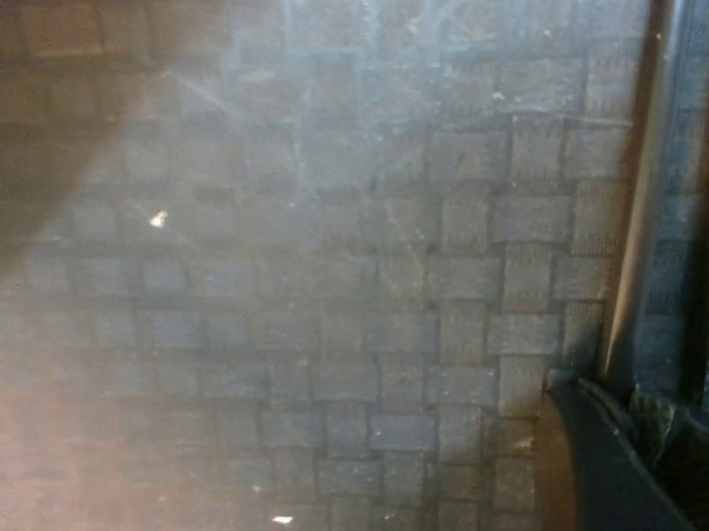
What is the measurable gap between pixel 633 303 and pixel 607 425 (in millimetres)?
22

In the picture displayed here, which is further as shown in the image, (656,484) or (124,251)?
(124,251)

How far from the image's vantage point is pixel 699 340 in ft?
0.375

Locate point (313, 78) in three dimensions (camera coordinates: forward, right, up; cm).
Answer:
(10.4, -0.6, 2.9)

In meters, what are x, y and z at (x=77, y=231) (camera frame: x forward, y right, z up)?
(0.117, -0.049, 0.006)

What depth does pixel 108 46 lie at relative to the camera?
0.345 ft

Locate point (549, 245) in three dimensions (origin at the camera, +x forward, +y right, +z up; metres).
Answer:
(0.111, 0.032, 0.003)

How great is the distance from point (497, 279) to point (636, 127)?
32mm

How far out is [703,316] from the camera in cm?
11.3

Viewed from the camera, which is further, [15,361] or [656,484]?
[15,361]

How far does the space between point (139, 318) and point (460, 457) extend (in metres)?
0.066

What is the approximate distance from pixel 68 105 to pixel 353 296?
0.057m

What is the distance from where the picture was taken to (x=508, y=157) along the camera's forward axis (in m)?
0.106

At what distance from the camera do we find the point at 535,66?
3.97 inches

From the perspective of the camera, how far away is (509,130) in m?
0.105

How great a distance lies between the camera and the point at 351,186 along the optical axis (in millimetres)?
110

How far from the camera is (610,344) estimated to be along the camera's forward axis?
11.4cm

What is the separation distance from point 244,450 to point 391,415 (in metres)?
0.030

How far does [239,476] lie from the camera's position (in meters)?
0.133

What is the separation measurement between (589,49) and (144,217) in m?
0.076
